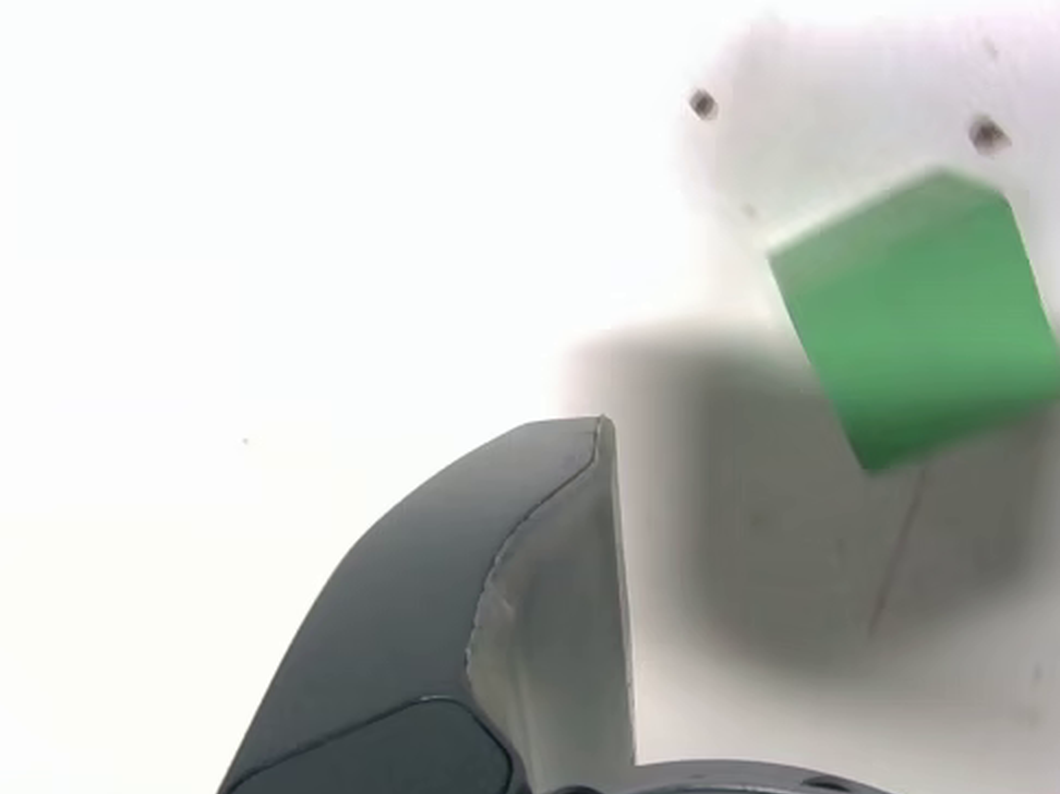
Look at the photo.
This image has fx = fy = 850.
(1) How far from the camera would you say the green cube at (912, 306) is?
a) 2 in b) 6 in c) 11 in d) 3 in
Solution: b
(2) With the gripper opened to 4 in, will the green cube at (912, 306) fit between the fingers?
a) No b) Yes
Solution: b
